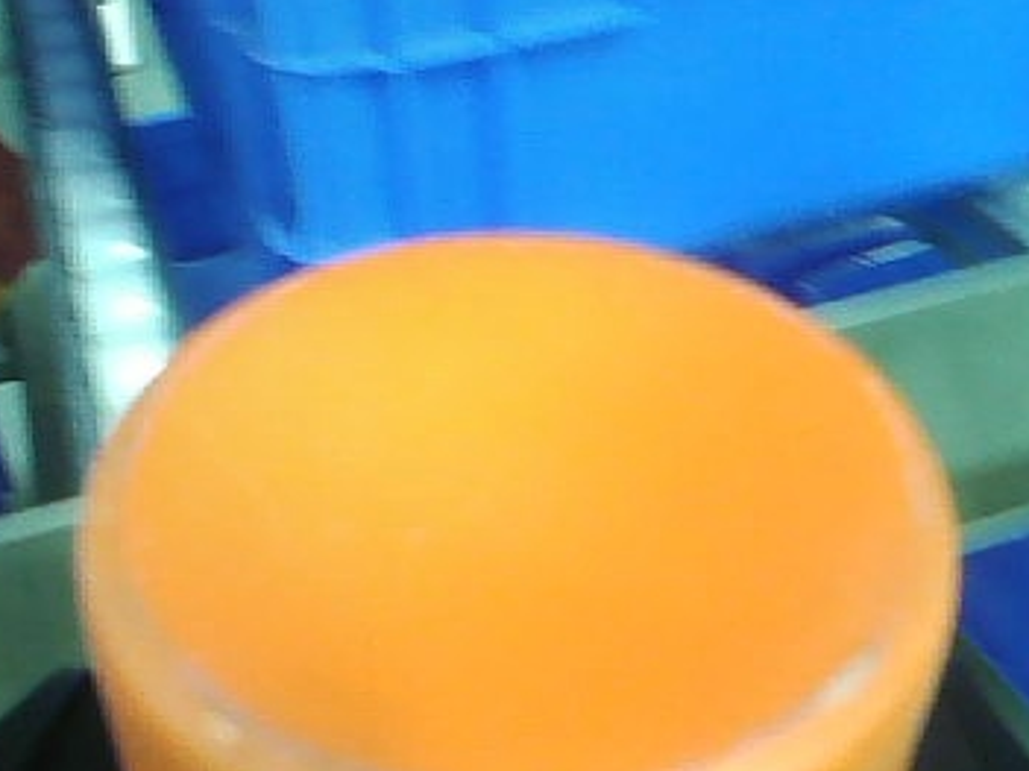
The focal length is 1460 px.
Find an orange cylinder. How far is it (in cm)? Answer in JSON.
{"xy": [523, 620], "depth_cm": 7.3}
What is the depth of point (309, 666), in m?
0.07
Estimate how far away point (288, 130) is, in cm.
37.2
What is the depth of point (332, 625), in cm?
7.3
